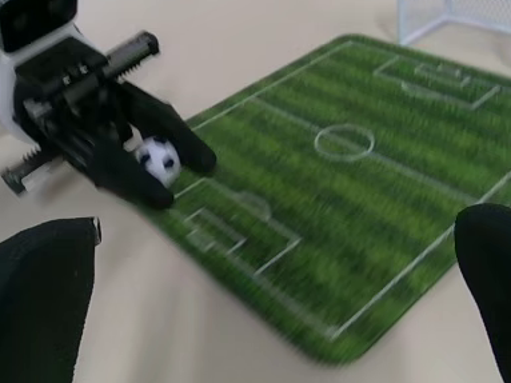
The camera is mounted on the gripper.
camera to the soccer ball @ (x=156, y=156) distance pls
about 0.248 metres

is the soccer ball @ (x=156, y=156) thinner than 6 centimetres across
yes

